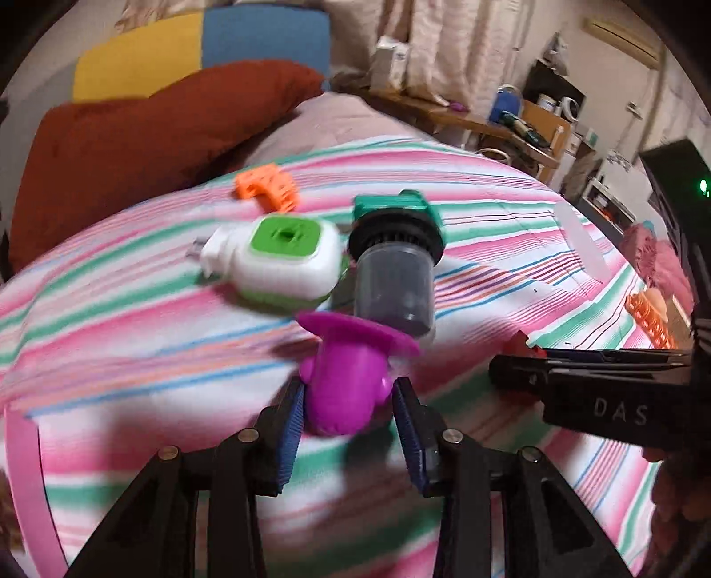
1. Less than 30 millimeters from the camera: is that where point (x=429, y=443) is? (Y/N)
N
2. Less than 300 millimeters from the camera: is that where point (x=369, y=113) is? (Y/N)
N
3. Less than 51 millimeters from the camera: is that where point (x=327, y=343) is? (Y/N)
N
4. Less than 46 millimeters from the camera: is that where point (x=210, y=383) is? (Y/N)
N
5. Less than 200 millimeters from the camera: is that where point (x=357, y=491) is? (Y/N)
Y
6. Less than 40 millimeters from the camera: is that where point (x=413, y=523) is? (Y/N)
N
